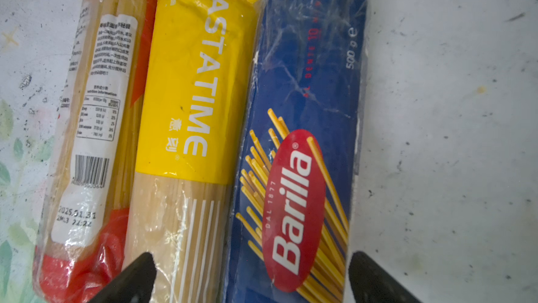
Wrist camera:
Fingertips to the Barilla box at 307,80: how far? A rough figure will do.
Answer: 0.09 m
